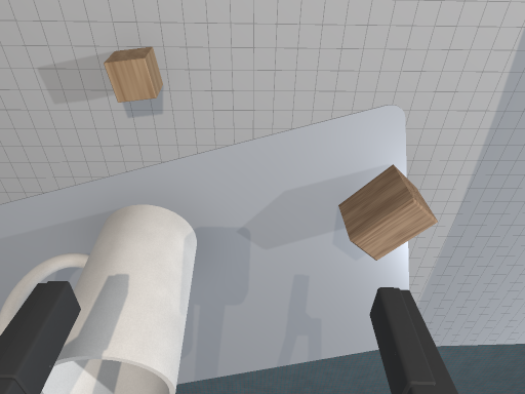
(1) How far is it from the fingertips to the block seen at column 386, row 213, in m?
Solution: About 0.140 m.
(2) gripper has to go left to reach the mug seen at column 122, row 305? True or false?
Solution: true
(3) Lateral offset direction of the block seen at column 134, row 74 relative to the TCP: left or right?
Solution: That's left.
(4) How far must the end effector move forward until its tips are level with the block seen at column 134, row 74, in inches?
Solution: Close to 4.2 in.
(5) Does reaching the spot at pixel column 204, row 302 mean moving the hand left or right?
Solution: I'd say left.
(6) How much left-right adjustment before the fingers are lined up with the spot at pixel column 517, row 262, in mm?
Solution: Roughly 231 mm right.
